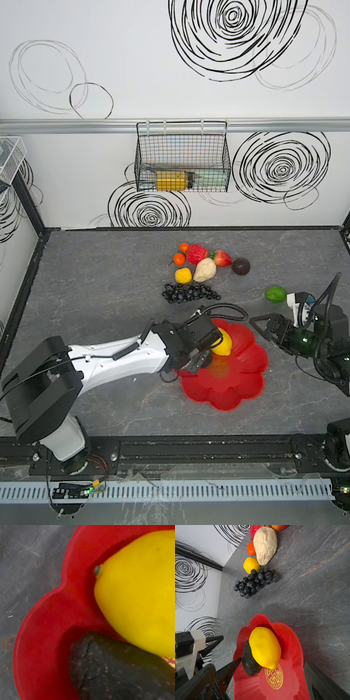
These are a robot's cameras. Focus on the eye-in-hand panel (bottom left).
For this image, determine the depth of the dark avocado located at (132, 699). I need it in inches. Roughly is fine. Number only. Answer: 4
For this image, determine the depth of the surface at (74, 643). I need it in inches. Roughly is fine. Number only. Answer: 5
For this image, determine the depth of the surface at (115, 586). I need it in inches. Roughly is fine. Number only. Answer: 4
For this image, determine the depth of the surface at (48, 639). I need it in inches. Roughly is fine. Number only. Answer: 5
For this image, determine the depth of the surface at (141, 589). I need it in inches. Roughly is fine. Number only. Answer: 4
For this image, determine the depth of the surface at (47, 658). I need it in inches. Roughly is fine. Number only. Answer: 5
